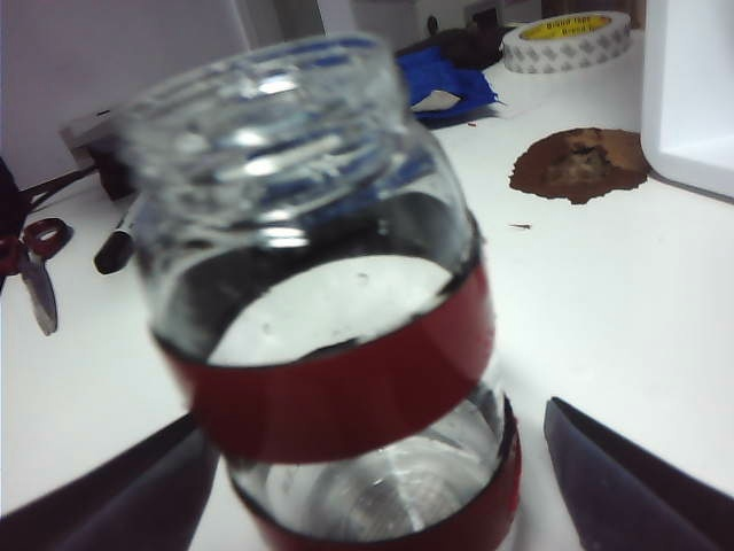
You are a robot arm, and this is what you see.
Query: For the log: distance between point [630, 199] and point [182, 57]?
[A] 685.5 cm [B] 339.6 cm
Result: B
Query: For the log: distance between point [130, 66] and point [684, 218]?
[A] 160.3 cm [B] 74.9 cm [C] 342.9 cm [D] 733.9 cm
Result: C
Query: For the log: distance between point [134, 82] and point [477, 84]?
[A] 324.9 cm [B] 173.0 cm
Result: A
